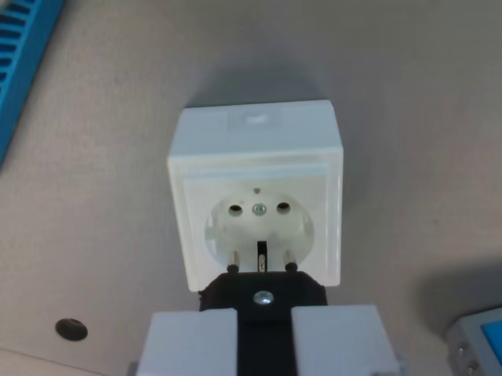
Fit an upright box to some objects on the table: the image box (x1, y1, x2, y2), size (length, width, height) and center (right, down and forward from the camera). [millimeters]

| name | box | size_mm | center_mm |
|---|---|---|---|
| white power socket | [168, 100, 343, 291] | [60, 59, 49] | [4, 1, 192] |

